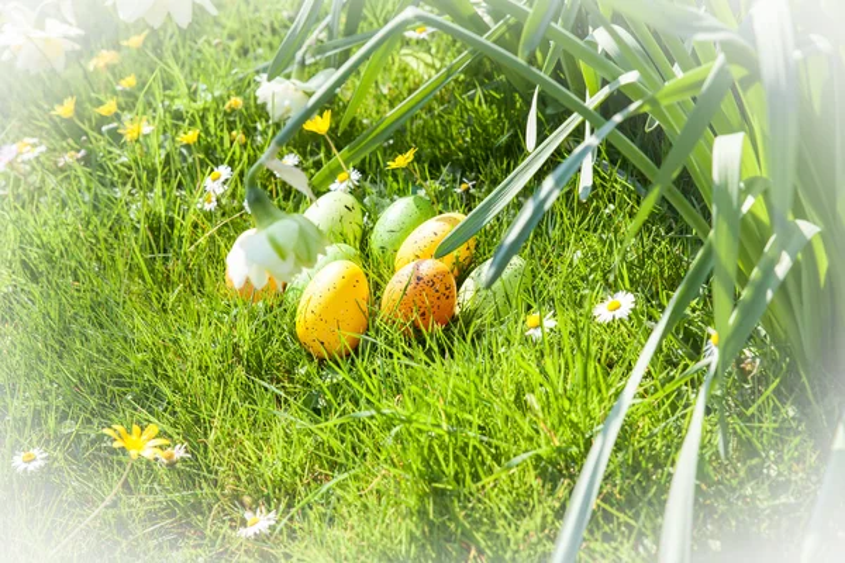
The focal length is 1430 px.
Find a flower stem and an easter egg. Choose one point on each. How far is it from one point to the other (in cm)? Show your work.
Flower stem: at (96, 510), depth ≈ 68.0 cm
Easter egg: at (333, 310), depth ≈ 73.3 cm
Gap in the image plane ≈ 14.5 cm
Depth gap = 73.3 - 68.0 = 5.3 cm
Total distance = √(gap in the image plane² + depth gap²) = √(14.5² + 5.3²) = 15.4 cm
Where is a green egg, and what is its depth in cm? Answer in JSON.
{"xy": [495, 293], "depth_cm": 74.3}
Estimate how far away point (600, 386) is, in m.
0.648
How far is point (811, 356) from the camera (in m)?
0.630
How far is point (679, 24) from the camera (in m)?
0.569
